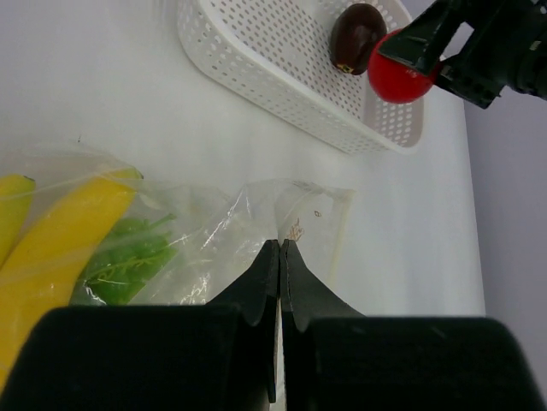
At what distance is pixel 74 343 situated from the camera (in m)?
0.032

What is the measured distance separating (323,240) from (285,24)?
0.924 ft

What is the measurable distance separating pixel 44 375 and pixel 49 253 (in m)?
0.236

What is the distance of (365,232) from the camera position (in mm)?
467

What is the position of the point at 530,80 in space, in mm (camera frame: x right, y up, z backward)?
(196, 97, -256)

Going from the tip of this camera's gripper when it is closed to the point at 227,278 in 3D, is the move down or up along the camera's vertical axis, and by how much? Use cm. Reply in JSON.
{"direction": "down", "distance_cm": 5.2}

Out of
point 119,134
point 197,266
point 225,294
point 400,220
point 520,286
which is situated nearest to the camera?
point 225,294

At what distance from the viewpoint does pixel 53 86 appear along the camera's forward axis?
257 millimetres

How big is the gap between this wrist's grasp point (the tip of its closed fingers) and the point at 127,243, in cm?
17.6

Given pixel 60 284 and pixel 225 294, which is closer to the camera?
pixel 225 294

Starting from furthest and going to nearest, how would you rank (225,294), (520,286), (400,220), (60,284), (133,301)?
(520,286), (400,220), (133,301), (60,284), (225,294)

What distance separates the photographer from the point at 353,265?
440mm

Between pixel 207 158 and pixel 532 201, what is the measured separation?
26.63 inches

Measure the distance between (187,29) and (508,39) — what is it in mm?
271

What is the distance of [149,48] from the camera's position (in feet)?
1.024

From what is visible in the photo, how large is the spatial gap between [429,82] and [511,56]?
3.74 inches

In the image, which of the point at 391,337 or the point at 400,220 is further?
the point at 400,220

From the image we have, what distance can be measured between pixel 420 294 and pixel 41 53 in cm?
55.7

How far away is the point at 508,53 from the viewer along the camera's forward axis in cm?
26.5

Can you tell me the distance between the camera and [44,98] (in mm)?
252

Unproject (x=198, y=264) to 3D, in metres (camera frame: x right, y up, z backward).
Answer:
(-0.074, -0.054, -0.312)

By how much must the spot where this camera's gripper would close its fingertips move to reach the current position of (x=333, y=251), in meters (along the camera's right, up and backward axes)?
(0.068, -0.037, -0.264)

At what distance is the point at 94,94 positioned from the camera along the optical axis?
10.84 inches

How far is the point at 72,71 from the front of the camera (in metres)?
0.267

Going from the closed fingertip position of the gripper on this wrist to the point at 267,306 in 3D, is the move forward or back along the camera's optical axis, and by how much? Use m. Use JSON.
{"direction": "back", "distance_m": 0.070}

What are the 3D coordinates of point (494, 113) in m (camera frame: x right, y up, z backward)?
(0.491, 0.210, -0.748)

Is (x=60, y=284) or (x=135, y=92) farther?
(x=135, y=92)
